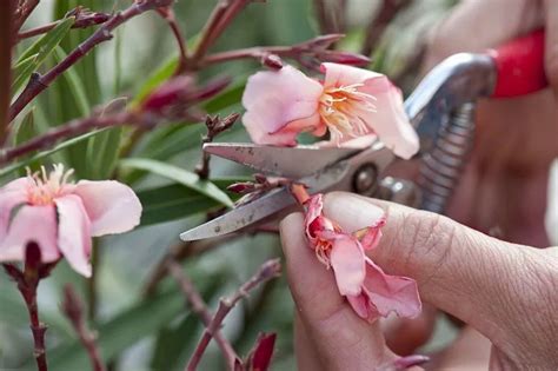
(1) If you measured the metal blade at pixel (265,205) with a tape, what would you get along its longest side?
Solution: about 5.1cm
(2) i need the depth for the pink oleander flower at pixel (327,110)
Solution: about 38.9cm
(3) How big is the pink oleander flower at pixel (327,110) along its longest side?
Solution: about 4.5cm
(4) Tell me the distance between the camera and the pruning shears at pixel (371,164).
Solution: about 45.2cm
